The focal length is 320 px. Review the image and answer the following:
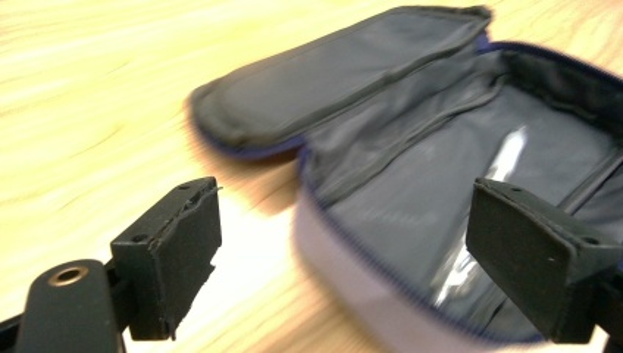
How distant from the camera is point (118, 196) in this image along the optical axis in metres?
0.174

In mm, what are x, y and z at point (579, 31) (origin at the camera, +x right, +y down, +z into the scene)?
(271, -147, 320)

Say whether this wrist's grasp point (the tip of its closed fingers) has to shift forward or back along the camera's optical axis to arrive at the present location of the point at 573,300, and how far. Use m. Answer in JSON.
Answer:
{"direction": "back", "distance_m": 0.050}

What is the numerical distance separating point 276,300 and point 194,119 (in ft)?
0.388

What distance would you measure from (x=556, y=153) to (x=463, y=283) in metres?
0.118

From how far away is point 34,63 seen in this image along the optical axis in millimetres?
229

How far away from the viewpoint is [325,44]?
0.787ft

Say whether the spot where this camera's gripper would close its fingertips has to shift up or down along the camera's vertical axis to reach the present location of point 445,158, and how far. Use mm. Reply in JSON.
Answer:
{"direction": "up", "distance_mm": 19}

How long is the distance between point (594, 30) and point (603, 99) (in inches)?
7.26

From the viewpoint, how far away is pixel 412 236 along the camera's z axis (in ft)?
0.570

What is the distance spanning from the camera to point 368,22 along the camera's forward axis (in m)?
0.264

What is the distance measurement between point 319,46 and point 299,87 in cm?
6.1

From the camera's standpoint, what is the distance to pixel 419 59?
0.203 meters

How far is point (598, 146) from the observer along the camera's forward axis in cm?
20.8

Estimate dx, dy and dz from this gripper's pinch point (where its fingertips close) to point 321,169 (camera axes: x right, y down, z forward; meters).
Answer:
(-0.004, -0.011, 0.063)

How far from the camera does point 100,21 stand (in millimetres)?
266

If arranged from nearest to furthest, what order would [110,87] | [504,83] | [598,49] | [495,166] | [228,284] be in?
[228,284] < [495,166] < [110,87] < [504,83] < [598,49]

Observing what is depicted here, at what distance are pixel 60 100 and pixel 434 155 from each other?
0.813 feet

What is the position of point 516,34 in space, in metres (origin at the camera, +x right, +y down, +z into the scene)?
(0.200, -0.139, 0.308)

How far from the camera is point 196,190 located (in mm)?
85

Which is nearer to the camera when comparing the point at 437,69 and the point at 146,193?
the point at 146,193

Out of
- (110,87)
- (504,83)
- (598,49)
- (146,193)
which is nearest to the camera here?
(146,193)

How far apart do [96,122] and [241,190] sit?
10.8 cm

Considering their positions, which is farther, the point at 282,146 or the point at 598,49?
the point at 598,49

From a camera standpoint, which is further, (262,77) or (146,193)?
(262,77)

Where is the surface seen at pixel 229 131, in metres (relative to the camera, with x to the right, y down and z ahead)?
(-0.046, -0.025, 0.179)

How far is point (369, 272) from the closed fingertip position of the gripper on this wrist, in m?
0.032
